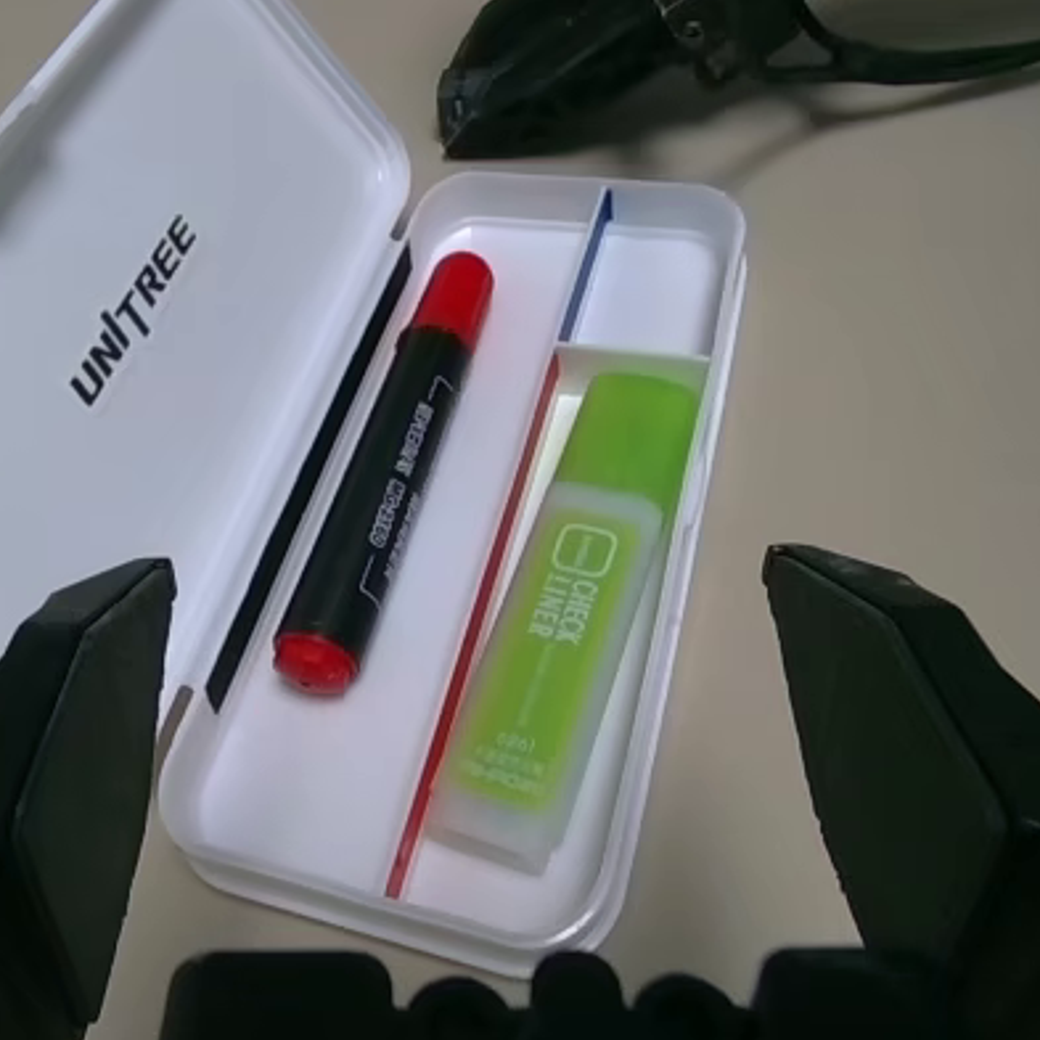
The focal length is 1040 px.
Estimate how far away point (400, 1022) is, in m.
0.06
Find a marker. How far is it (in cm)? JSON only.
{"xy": [337, 604], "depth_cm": 21.3}
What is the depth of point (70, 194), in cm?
21.8
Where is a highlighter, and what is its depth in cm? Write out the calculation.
Location: (530, 715)
Edge pixels: (505, 593), (628, 636)
Size in pixels = √((628 − 505)² + (636 − 593)²) = 130 px
Real size ≈ 2.6 cm
Depth = focal length × real size / size in pixels = 1040 × 2.6 / 130 = 20.8 cm
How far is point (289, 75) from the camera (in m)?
0.27
